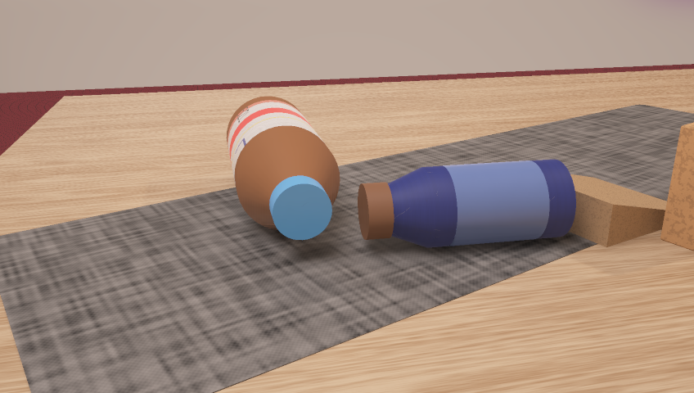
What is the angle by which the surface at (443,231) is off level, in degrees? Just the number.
75

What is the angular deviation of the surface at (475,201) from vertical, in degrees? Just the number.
25

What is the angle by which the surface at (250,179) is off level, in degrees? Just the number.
74

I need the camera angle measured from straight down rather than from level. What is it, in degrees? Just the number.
70

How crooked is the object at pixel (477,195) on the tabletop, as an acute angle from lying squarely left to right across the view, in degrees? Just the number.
10

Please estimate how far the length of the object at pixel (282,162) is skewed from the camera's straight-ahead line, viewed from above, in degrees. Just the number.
13

